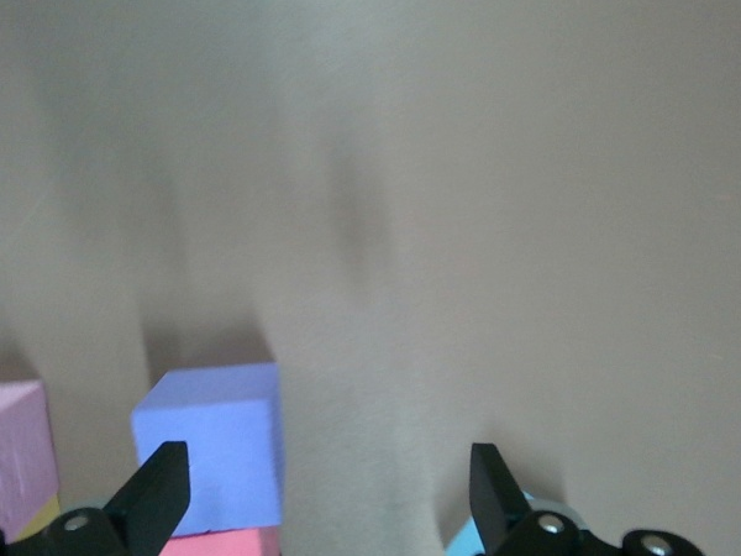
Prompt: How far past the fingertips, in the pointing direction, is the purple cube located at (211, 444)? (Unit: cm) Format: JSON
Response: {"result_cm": 3.2}

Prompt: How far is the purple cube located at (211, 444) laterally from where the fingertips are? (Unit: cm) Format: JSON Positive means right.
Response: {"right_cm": -5.1}

